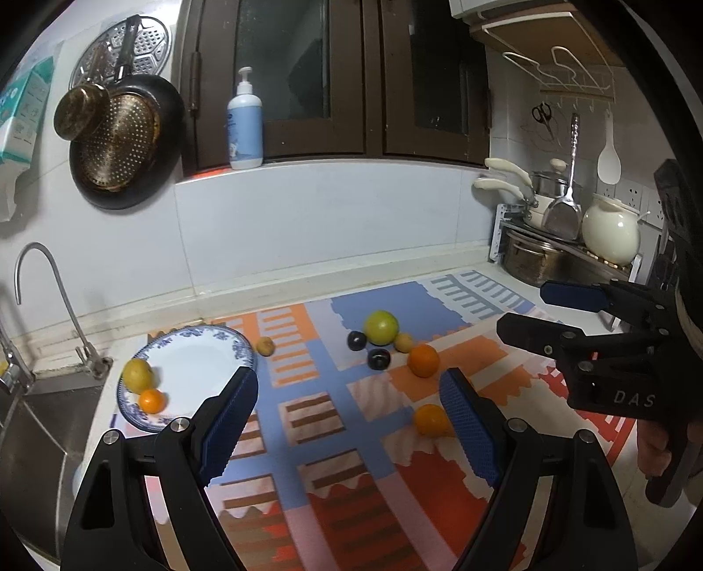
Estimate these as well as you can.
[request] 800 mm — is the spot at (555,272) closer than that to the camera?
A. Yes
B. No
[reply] A
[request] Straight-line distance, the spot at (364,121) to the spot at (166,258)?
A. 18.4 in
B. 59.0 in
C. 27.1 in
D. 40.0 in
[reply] A
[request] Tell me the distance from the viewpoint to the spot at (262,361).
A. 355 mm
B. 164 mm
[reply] A
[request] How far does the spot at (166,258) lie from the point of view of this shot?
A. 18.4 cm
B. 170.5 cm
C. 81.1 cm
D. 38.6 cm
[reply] D
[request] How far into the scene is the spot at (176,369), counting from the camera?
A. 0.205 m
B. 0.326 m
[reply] B
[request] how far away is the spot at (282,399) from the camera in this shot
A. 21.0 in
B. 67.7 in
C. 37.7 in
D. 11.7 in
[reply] D
